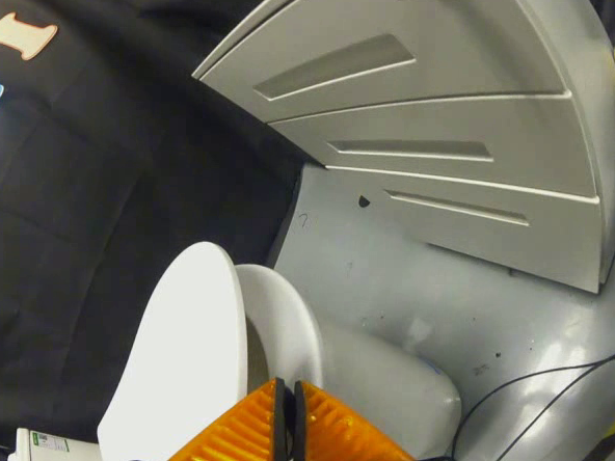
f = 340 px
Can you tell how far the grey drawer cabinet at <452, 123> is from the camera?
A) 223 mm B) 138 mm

A

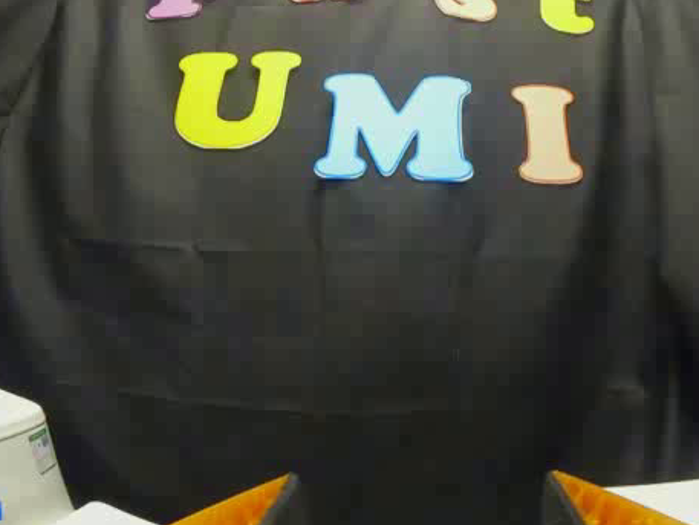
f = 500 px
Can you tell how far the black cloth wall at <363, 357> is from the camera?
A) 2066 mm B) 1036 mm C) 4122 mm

B

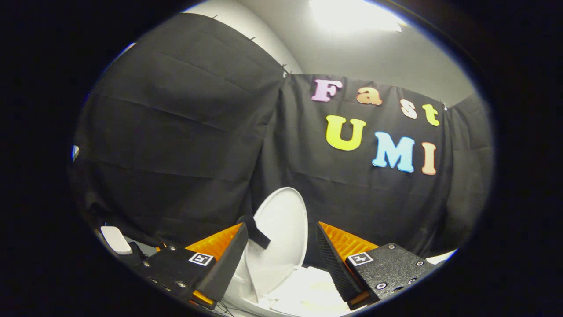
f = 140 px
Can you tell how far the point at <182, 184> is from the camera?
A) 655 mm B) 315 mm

A

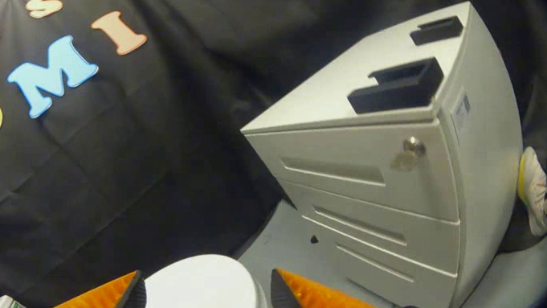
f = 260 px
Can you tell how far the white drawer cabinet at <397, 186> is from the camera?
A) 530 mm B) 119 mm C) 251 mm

C

